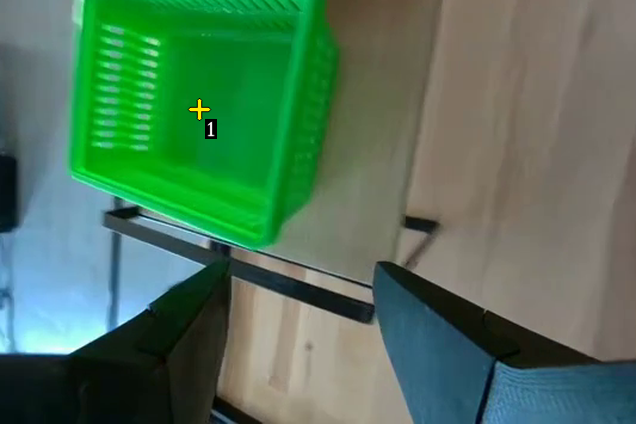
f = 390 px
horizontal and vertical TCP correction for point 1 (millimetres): left 59, up 33
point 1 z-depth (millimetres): 250
